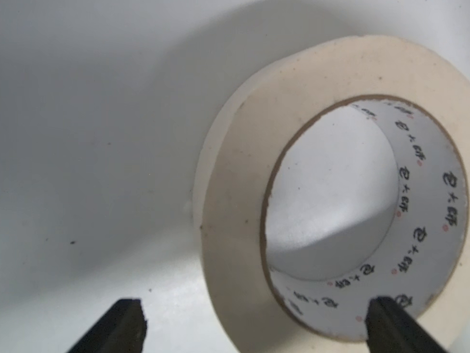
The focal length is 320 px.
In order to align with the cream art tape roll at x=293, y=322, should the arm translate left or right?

Hmm, right.

